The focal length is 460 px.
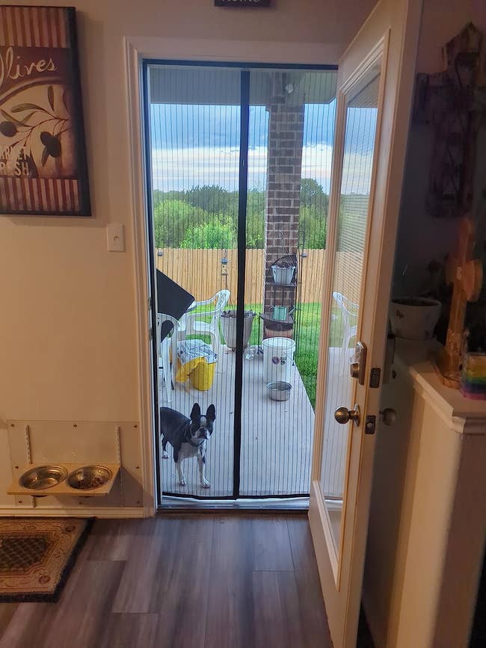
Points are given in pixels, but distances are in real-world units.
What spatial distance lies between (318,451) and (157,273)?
108 cm

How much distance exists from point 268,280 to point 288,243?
0.19 metres

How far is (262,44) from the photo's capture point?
173 cm

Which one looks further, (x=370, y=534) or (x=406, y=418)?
(x=370, y=534)

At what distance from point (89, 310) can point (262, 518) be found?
1287 millimetres

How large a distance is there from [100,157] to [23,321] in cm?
78

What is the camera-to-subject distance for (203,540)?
2090 mm

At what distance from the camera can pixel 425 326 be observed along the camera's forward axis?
133cm

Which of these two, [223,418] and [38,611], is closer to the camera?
[38,611]

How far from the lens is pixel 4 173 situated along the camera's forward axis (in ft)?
5.92

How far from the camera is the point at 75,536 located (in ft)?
6.79

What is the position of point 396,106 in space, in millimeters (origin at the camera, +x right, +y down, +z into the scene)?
(347, -491, 1038)

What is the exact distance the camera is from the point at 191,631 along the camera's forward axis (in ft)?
5.41

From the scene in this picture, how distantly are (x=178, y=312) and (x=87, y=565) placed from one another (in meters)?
1.14

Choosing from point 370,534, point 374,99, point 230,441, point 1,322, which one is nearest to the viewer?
point 374,99

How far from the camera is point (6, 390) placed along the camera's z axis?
2.08 meters

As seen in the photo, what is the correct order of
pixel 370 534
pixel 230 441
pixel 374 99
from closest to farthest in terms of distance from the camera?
1. pixel 374 99
2. pixel 370 534
3. pixel 230 441

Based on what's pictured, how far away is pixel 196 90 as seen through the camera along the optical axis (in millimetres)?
1912

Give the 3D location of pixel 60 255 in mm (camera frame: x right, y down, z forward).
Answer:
(-768, -286, 1934)

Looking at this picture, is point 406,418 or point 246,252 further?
point 246,252

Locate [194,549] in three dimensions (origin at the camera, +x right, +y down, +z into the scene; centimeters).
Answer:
(-22, 100, 204)

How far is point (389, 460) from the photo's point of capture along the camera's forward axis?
4.81ft

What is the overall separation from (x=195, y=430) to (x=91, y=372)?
56 cm
